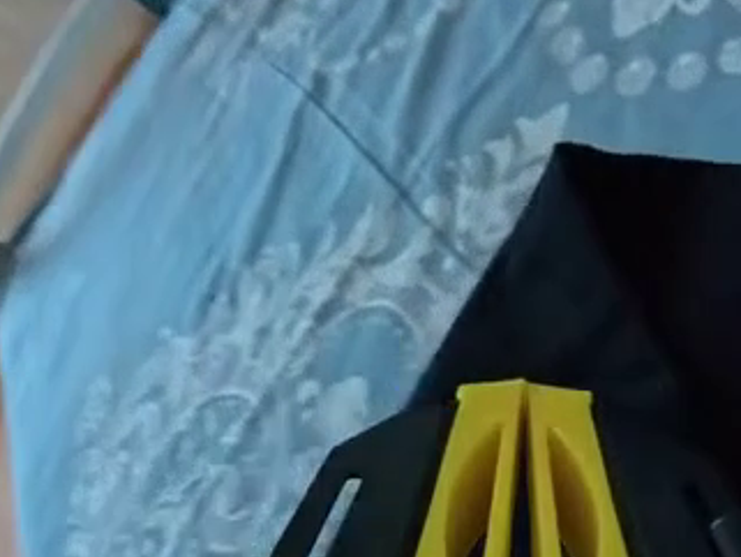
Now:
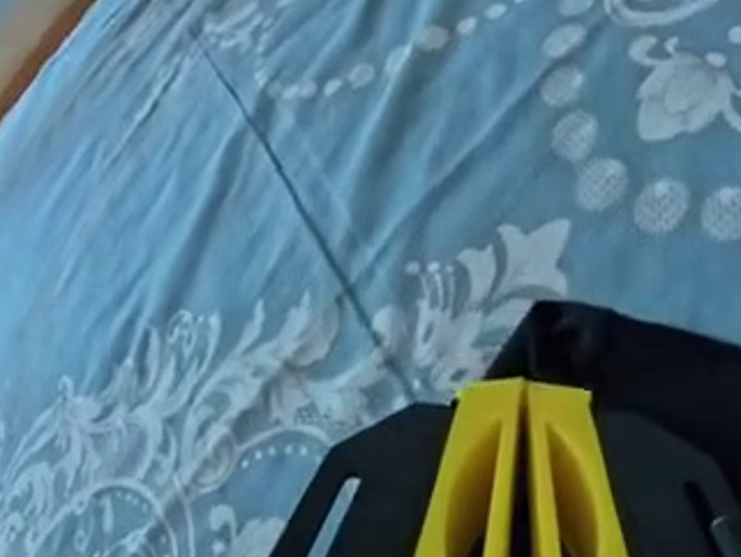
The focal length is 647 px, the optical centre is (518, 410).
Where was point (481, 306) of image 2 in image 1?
[506, 177]
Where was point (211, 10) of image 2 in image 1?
[261, 23]
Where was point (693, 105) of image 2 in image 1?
[653, 4]
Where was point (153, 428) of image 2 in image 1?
[246, 342]
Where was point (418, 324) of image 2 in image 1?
[459, 202]
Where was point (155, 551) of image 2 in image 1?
[253, 436]
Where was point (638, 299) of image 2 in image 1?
[624, 141]
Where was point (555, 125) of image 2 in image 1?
[550, 42]
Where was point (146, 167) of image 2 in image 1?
[222, 151]
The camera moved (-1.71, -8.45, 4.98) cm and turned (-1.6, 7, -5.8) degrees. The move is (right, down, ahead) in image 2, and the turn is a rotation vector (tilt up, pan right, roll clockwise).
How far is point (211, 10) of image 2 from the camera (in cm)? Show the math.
In image 1: (261, 23)
Lens distortion: too large to triangulate
Depth by eye ~ 43.9 cm
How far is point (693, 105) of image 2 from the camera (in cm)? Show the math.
In image 1: (653, 4)
Lens distortion: too large to triangulate
Depth by eye ~ 24.3 cm
